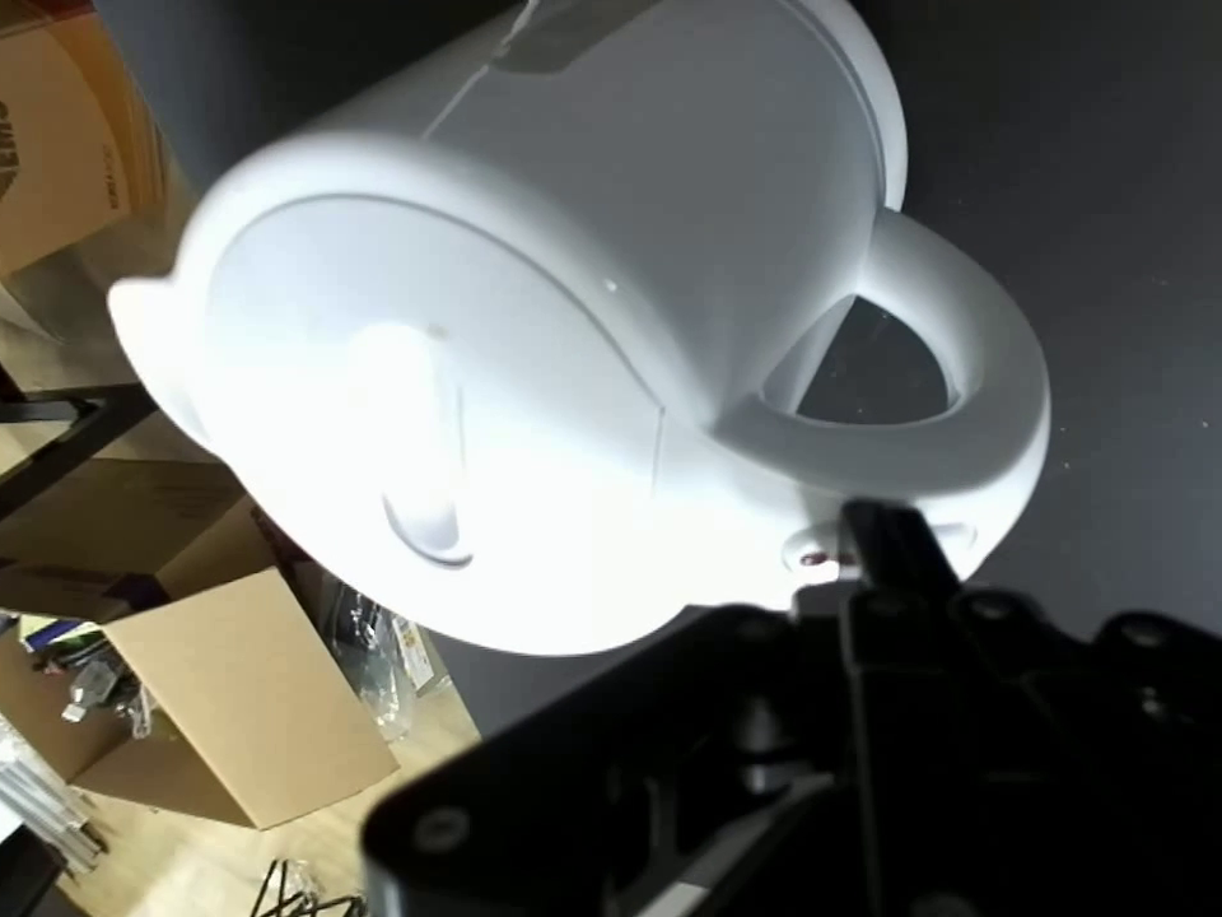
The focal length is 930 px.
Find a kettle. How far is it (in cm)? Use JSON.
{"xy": [676, 167], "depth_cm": 17.7}
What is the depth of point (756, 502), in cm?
17.0
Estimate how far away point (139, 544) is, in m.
1.63
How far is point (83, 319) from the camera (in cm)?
170.1
